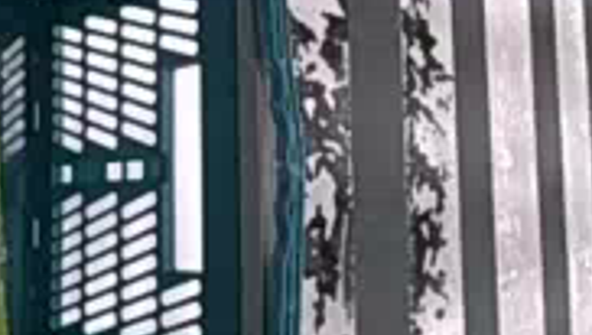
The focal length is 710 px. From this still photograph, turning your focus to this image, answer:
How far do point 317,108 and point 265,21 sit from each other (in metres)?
1.597

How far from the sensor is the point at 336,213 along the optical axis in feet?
6.528

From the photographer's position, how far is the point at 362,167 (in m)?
2.103

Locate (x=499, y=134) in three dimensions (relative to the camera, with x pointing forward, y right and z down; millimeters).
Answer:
(3038, 836, -140)

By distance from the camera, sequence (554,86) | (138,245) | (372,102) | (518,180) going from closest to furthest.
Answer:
1. (138,245)
2. (372,102)
3. (518,180)
4. (554,86)

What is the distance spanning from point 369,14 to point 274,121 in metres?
1.917

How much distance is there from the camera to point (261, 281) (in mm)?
328

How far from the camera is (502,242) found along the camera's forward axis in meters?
2.994

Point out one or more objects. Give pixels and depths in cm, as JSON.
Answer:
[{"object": "crate", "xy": [271, 138], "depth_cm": 32.8}]

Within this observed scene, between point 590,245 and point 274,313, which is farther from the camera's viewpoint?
point 590,245

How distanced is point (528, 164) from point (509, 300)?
66.1 cm

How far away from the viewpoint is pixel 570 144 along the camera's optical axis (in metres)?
3.874

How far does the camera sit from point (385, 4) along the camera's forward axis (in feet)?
7.451

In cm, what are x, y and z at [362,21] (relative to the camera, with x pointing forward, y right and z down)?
(214.0, 19.6, -44.3)

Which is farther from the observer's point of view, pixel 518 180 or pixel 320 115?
pixel 518 180

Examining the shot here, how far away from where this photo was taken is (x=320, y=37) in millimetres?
1949

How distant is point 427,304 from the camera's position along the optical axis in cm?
241.4

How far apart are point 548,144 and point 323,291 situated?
2.054m
